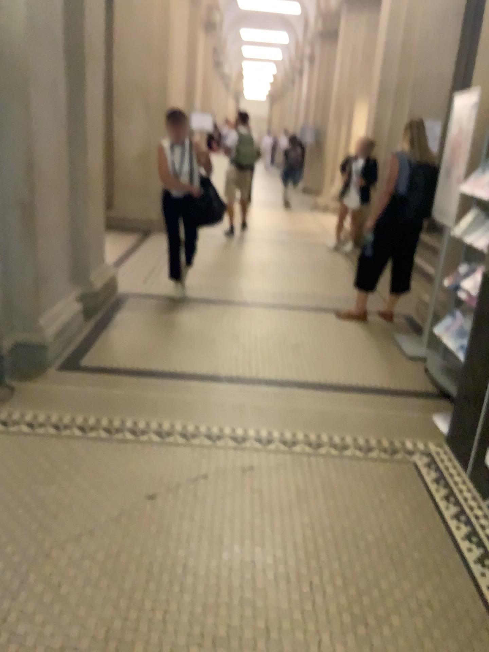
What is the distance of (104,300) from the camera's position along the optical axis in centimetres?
446

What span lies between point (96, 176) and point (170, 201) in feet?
2.42

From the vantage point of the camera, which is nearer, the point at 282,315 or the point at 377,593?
the point at 377,593

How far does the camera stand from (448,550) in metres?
2.12

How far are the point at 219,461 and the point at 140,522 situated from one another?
547 mm

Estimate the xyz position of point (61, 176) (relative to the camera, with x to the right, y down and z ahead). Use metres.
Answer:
(-1.11, -0.87, 3.35)

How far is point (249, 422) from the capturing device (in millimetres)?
2938

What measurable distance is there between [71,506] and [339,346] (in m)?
2.43

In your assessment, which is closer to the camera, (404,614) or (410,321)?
(404,614)

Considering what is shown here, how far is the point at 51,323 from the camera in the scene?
11.4 feet

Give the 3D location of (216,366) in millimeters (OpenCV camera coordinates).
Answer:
(-176, 312, 3592)

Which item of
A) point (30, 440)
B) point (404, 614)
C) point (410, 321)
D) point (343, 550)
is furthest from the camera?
point (410, 321)

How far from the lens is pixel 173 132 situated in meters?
4.71

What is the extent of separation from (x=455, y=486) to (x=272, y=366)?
1458 millimetres

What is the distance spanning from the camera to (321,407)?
317 centimetres

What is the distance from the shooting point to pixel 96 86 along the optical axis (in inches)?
164

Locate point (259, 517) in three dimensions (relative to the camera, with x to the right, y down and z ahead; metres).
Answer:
(0.06, 0.79, 2.20)

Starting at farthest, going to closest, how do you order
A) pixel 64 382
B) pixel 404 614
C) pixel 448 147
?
1. pixel 448 147
2. pixel 64 382
3. pixel 404 614

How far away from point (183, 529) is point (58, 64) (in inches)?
103

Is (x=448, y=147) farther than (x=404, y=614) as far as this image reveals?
Yes

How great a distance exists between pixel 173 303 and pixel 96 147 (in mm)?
1400

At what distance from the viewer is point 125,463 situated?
2488 millimetres

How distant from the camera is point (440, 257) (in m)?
4.57
